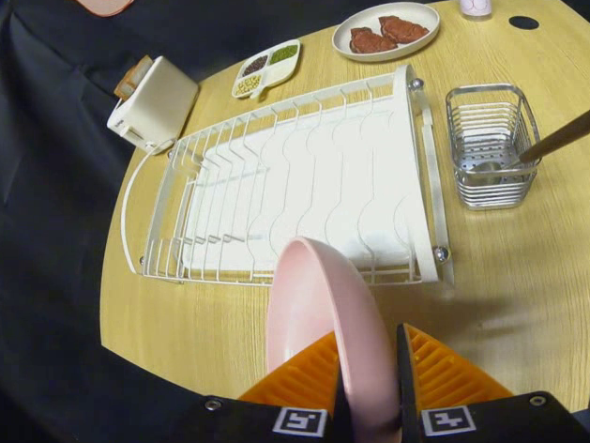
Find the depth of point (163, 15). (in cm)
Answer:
57.7
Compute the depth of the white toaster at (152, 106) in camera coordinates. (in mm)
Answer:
557
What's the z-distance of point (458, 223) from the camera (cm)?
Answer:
27.1
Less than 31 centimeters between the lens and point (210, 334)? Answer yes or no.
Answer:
No.
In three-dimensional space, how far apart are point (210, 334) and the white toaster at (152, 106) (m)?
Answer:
0.506
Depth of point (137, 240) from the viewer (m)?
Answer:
0.607
